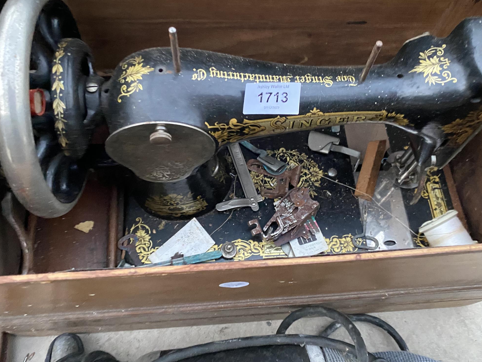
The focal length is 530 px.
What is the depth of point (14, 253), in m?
0.448
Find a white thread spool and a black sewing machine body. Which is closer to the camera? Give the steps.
White thread spool: pixel (446, 231), depth ≈ 48.4 cm
Black sewing machine body: pixel (208, 106), depth ≈ 37.4 cm
Comparison: 37.4 < 48.4
Closer: black sewing machine body
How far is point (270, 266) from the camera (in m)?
0.382
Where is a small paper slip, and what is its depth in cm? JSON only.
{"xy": [185, 243], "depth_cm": 48.6}
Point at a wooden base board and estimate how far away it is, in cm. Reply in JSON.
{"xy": [244, 311], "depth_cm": 49.9}
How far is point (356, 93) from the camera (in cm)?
39.3
